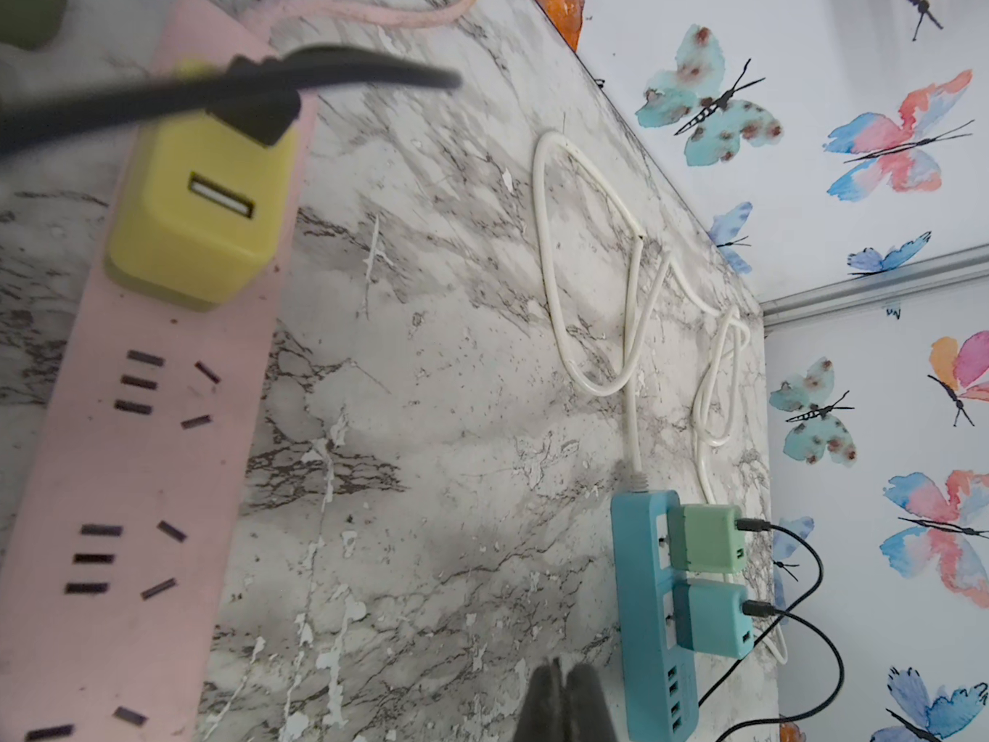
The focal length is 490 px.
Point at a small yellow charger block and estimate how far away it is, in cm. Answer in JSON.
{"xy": [200, 215], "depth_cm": 10.7}
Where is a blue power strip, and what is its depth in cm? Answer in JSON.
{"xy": [659, 666], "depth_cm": 32.7}
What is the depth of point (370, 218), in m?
0.22
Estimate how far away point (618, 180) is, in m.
0.41
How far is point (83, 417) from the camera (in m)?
0.12
